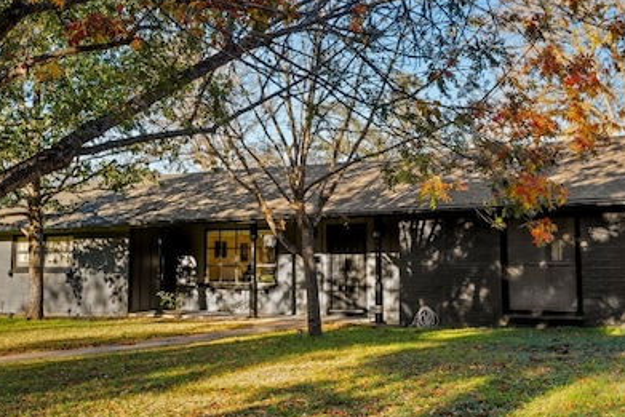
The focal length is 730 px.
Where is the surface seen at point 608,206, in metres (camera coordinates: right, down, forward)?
(5.62, -0.04, 14.18)

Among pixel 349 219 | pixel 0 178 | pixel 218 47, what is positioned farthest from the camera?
pixel 349 219

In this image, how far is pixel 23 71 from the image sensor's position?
6767mm

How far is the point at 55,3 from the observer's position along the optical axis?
600cm

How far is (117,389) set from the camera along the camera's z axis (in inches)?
327

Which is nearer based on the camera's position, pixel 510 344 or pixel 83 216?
pixel 510 344

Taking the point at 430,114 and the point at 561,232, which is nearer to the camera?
the point at 430,114

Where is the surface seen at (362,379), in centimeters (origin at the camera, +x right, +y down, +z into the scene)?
(57, 197, 859)

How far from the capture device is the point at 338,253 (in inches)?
716

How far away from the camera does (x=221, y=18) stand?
20.5 ft

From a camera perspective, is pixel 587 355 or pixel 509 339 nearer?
pixel 587 355

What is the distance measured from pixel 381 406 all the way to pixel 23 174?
414 centimetres

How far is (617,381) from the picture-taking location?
8.12m

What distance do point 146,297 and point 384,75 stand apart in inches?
639

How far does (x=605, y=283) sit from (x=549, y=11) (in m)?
8.89

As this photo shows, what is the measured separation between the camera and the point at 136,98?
7.22 metres

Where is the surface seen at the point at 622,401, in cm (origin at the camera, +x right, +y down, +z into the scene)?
(287, 179, 699)

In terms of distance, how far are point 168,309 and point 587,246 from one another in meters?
11.1

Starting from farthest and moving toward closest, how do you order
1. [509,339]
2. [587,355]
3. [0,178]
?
[509,339], [587,355], [0,178]

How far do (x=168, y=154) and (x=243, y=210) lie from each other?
3327 millimetres

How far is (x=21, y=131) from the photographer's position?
666 inches

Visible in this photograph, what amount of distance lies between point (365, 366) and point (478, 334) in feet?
15.5

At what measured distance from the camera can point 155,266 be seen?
20.7 meters
